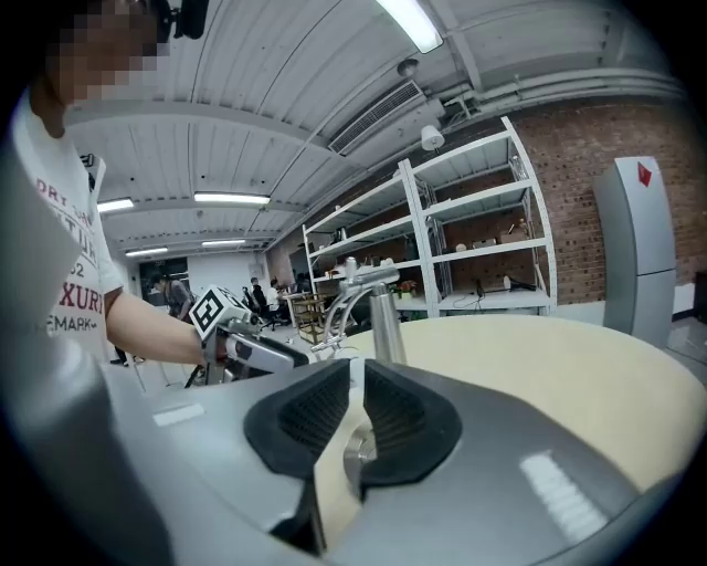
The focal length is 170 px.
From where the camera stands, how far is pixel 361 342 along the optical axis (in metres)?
0.600

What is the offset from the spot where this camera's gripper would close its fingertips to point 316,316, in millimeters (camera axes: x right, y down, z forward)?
(-662, 557, 2506)

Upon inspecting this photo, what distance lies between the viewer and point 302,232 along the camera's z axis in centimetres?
395.7

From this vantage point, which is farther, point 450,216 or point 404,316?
point 404,316

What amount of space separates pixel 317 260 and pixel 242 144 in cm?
214.9

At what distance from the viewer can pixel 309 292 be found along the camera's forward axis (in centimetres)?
381.5

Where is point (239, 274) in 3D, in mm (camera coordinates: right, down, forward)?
(-3982, -148, 4894)

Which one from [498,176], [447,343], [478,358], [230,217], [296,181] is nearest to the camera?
[478,358]

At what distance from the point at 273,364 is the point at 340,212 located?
2122mm

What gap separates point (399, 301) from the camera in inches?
71.71

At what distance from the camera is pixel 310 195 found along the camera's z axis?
328.2cm

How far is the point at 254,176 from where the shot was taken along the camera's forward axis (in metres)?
2.171

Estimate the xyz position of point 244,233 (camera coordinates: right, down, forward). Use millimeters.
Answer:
(-3277, -1314, 4192)

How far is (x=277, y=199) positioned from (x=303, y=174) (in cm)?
99.2

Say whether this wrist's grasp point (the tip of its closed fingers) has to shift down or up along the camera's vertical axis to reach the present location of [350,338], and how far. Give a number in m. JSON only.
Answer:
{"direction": "down", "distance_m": 0.184}

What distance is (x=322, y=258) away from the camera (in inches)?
120.64

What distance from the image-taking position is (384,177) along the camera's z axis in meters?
2.195

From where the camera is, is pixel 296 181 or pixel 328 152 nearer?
pixel 328 152

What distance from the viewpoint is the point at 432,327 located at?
59.5cm

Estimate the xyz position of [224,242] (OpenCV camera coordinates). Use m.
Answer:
(-3.794, -1.041, 3.951)

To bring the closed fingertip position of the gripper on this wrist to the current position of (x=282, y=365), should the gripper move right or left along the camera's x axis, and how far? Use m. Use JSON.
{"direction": "left", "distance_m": 0.089}

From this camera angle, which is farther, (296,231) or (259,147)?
(296,231)

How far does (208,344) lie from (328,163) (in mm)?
2945

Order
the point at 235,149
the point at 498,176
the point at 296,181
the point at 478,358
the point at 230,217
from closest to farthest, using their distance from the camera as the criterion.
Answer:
the point at 478,358
the point at 498,176
the point at 235,149
the point at 296,181
the point at 230,217

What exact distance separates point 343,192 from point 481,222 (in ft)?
7.538

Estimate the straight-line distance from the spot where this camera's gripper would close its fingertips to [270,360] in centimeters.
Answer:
14.0

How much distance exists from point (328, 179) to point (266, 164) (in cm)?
116.8
